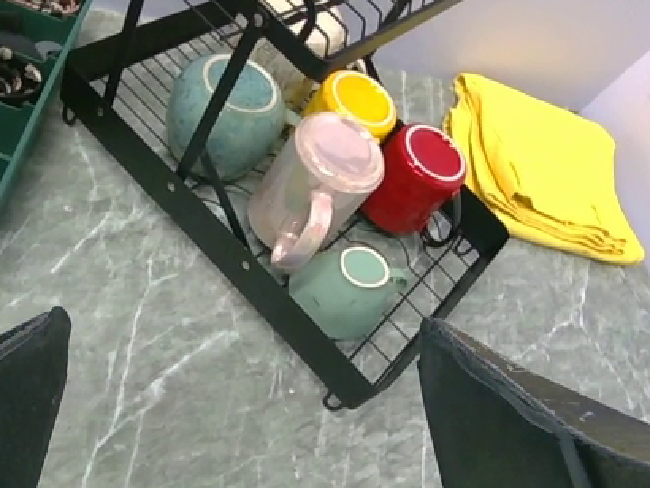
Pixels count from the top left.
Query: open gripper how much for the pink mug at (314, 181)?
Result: 0.081 m.
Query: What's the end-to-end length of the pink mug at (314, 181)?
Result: 0.139 m.
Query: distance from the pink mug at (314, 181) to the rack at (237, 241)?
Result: 0.081 m.
